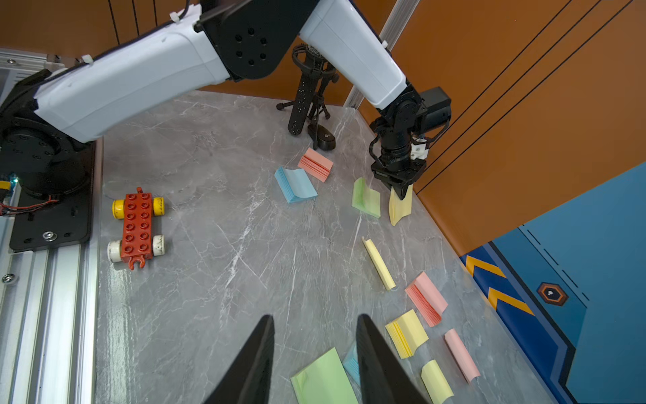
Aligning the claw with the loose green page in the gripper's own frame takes 1.2 centimeters to the right and 27.0 centimeters down.
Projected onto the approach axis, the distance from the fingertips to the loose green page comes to 11.6 centimeters.
